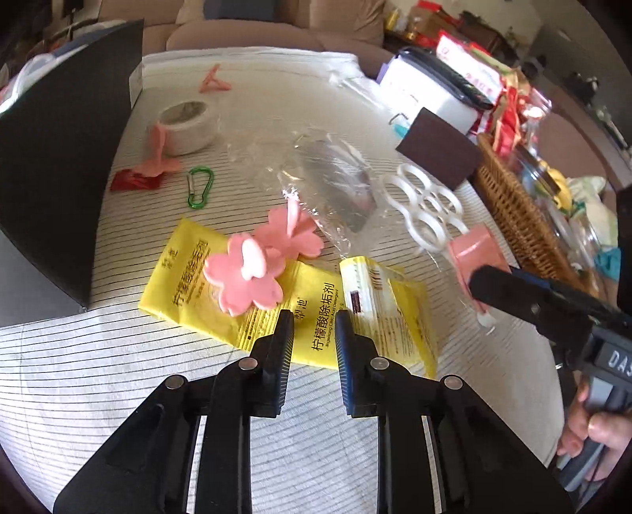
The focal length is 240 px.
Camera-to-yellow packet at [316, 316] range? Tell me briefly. The depth is 13.0 centimetres.
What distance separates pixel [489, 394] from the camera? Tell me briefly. It's roughly 14.2 centimetres from the lens.
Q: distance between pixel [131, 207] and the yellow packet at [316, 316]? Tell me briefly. I'd say 15.3 centimetres.
